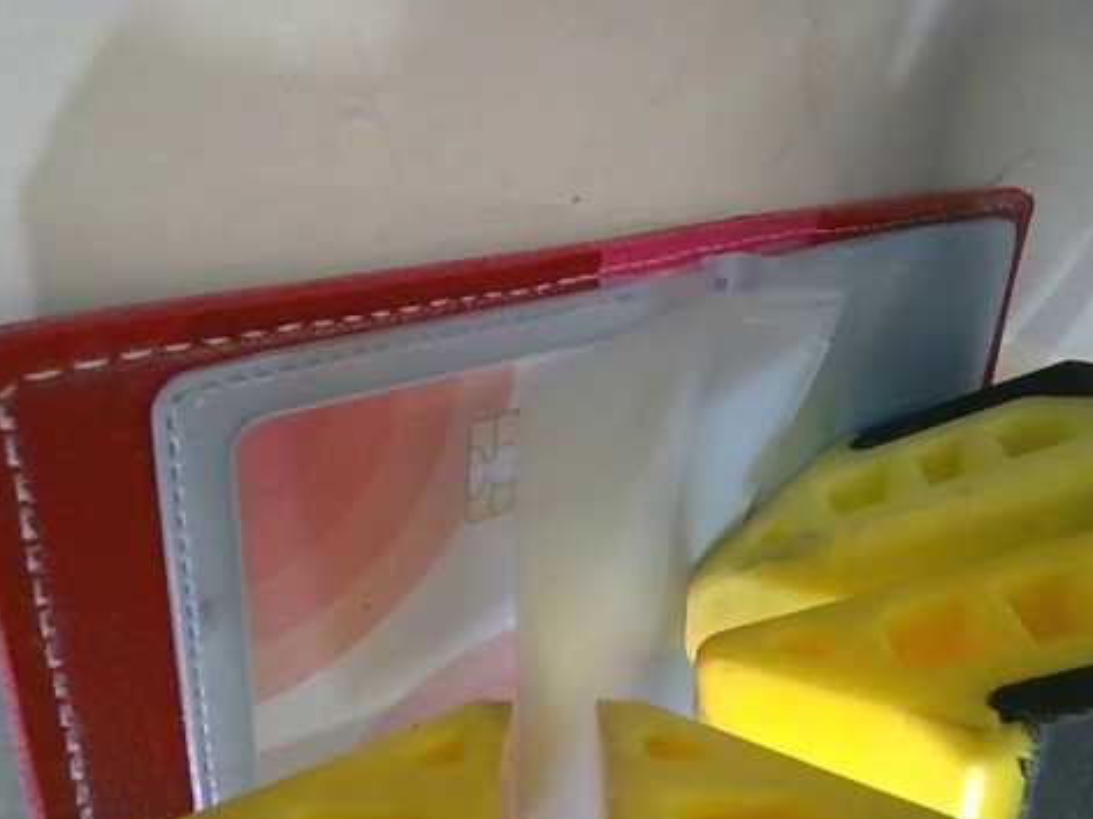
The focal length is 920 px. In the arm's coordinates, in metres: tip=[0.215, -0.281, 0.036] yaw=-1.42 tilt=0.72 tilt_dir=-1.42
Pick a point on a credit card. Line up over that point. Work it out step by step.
Credit card: at (353, 548)
Going straight down, the gripper lands at: (480, 683)
Offset right in the image ≈ -0.014 m
Offset up in the image ≈ 0.024 m
Image right, in the arm's axes = (cos(yaw), sin(yaw)) = (cos(-1.42), sin(-1.42)) = (0.150, -0.989)
Image up, in the arm's axes = (-sin(yaw), cos(yaw)) = (0.989, 0.150)
Move = offset right × image right + offset up × image up = -0.014 × (0.150, -0.989) + 0.024 × (0.989, 0.150) = (0.022, 0.017) m
Goal = tip + move = (0.215, -0.281) + (0.022, 0.017) = (0.237, -0.264) m
Length of the move = √(0.022² + 0.017²) = 0.028 m
Lined up already (within 0.02 m)? 0.028 ≥ 0.02, so no
